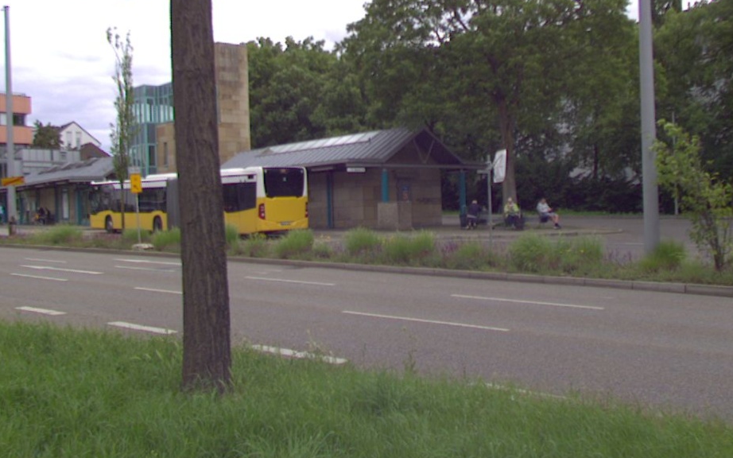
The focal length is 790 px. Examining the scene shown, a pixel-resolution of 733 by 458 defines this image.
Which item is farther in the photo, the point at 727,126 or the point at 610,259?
the point at 727,126

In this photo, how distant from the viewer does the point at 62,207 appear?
193 feet

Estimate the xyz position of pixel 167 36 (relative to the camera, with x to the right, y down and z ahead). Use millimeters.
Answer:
(-1315, -1233, 5198)

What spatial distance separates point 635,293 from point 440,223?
26800 mm

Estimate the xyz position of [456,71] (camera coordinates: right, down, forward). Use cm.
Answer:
(371, -626, 3231)

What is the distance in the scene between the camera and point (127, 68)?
31.0 m

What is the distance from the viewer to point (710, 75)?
45.2 metres

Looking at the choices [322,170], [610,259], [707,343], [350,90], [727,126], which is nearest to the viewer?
[707,343]

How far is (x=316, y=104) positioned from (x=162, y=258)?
46.8 metres

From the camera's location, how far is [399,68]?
105ft

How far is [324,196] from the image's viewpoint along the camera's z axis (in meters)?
39.6

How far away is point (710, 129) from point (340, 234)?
2338cm

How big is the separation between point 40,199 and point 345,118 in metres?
25.4

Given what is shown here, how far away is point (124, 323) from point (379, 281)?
7718 millimetres

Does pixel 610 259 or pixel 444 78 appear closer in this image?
pixel 610 259

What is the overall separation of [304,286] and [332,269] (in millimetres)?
4428

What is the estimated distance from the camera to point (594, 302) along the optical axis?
1323cm

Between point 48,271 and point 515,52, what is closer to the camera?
point 48,271

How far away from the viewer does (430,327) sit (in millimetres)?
10183

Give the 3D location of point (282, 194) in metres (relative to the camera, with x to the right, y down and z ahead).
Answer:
(-3.60, -1.44, 33.92)

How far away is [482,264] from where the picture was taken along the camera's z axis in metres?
18.4

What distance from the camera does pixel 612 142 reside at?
160 ft

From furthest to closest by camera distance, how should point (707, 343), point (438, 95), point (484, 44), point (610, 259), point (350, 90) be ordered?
1. point (350, 90)
2. point (438, 95)
3. point (484, 44)
4. point (610, 259)
5. point (707, 343)
